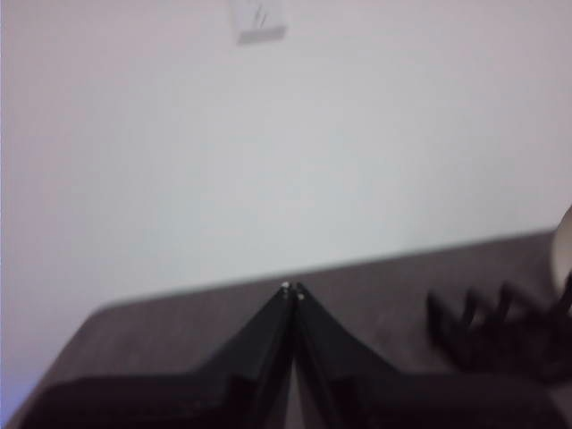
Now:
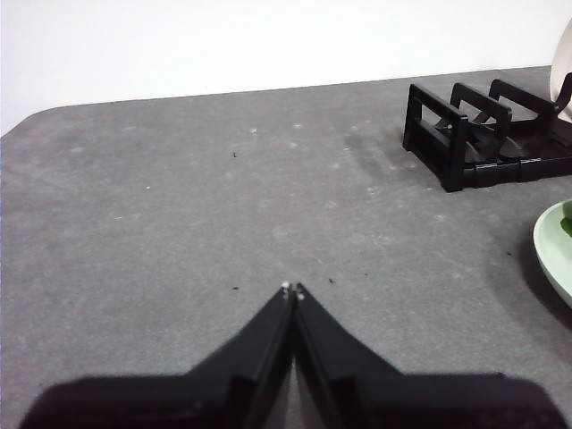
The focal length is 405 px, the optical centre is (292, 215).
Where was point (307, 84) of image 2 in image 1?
[333, 263]
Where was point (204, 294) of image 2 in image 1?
out of view
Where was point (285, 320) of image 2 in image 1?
on the gripper
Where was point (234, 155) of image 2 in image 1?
hidden
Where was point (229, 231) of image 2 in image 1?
out of view
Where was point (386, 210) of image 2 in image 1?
out of view
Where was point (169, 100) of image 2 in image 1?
[211, 288]
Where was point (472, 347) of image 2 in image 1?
out of view
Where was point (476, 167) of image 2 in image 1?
hidden
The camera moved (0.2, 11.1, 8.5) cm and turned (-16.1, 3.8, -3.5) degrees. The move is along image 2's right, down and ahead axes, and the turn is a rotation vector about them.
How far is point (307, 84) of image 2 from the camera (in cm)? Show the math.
In image 1: (333, 263)
Lens distortion: small
With the camera's turn undone = (333, 263) rotated by (16.1, -3.8, 3.5) degrees = (306, 150)
Parallax in y = 150 - 84 = 66 px
Pixels from centre = 150 - 215 = -65 px
Depth = (focal length × move down - pixels from centre × move ahead) / parallax = (405 × 11.1 - (-65) × 8.5) / 66 = (4495.5 - (-552.5)) / 66 = 5048 / 66 = 76.5 cm
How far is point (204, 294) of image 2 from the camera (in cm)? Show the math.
In image 1: out of view, so can't triangulate
Depth by eye ≈ 30.5 cm
